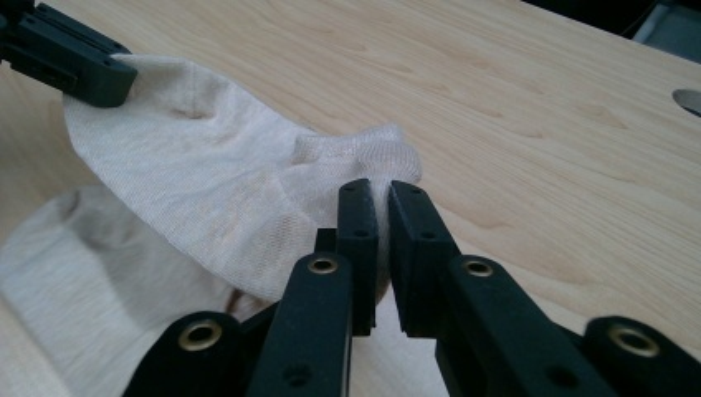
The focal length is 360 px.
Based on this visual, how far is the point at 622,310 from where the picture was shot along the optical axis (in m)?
0.177

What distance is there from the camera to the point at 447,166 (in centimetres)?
23.4

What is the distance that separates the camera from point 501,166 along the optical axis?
23.8 cm

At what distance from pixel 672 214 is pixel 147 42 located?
16.13 inches

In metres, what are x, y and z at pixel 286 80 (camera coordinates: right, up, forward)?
(-0.050, 0.093, 0.283)

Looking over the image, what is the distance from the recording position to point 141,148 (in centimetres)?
15.4

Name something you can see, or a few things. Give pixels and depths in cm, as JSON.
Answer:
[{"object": "sock", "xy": [205, 181], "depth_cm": 14.2}]

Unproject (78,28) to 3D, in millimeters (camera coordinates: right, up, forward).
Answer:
(-115, 72, 151)

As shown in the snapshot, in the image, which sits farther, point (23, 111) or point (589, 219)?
point (23, 111)

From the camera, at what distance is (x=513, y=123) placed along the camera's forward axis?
0.271 meters

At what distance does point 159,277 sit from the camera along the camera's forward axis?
0.548ft

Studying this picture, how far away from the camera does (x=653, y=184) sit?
240 mm

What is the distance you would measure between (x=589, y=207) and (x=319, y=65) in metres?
0.224

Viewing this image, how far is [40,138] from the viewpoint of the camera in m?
0.224

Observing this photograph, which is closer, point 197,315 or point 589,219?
point 197,315

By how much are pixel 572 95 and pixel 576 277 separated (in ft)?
0.623

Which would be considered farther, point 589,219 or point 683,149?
point 683,149

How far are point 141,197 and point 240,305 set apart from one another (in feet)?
0.192
